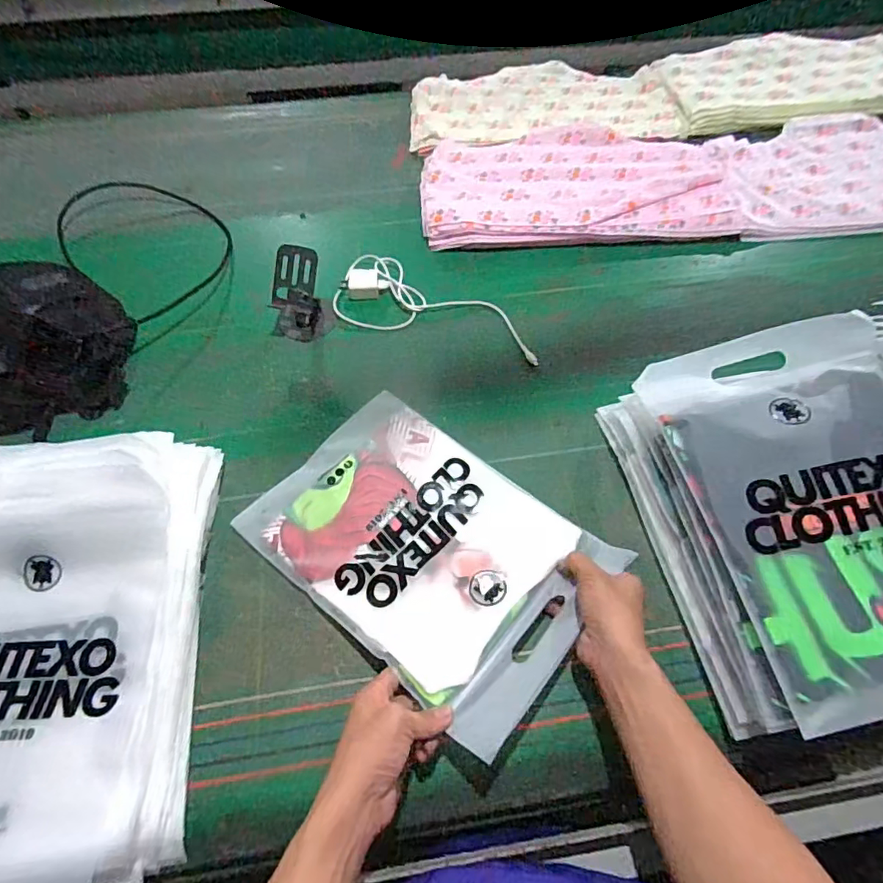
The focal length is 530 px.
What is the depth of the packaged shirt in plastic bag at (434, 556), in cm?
55.9
